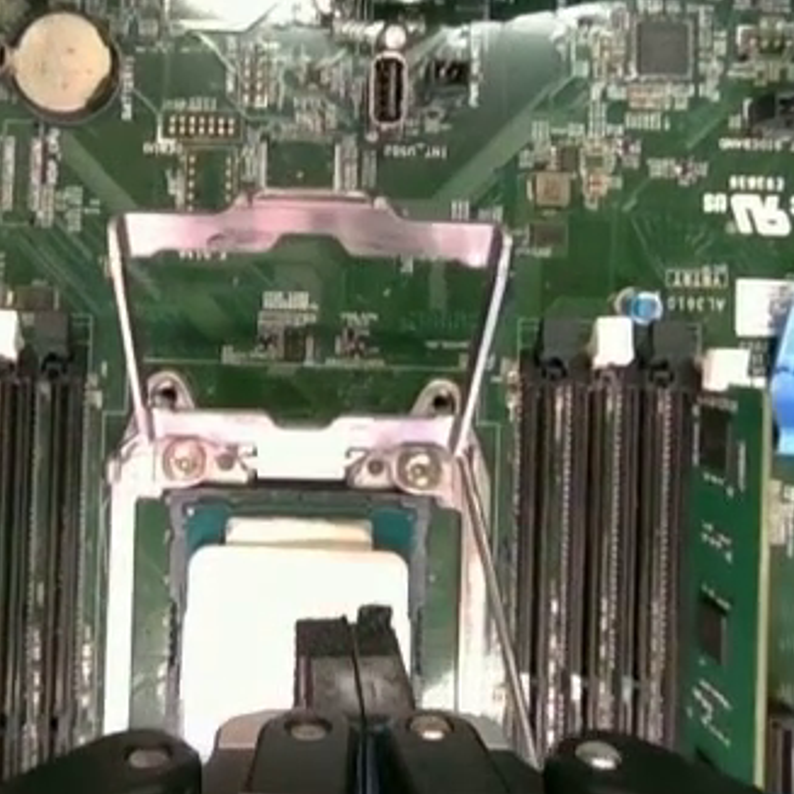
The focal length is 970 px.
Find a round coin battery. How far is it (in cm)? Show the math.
Pixel: (59, 61)
Edges: (24, 24), (106, 106)
Size in pixels = sqrt((106 - 24)^2 + (106 - 24)^2) = 116 px
True size ≈ 2.3 cm
Depth = focal length * true size / size in pixels = 970 * 2.3 / 116 = 19.2 cm
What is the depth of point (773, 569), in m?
0.194
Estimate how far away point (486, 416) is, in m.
0.194
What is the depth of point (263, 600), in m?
0.185
